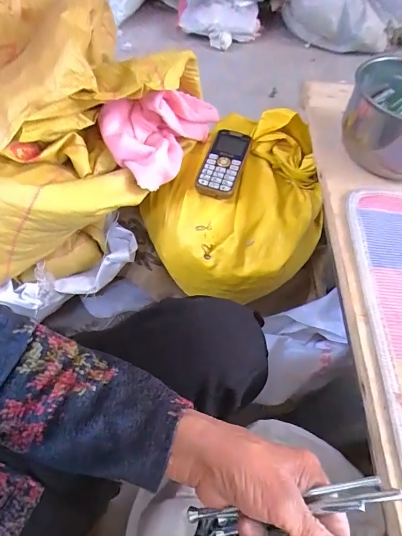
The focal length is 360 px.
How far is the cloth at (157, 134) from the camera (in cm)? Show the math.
Edges: (214, 107), (137, 185)
Actual span ≈ 16.4 cm
Span in the image = sqrt((214 - 137)^2 + (185 - 107)^2) = 110 px
Distance from the camera = focal length * actual span / span in the image = 360 * 16.4 / 110 = 53.7 cm
